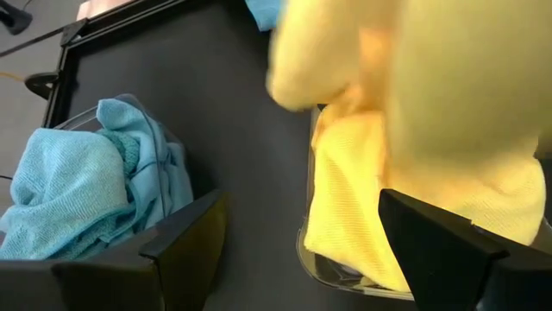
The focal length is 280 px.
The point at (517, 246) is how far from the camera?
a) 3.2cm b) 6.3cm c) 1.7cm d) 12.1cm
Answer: b
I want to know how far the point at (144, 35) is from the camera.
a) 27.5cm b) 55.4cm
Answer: b
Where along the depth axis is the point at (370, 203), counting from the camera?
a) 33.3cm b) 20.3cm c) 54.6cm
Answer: b
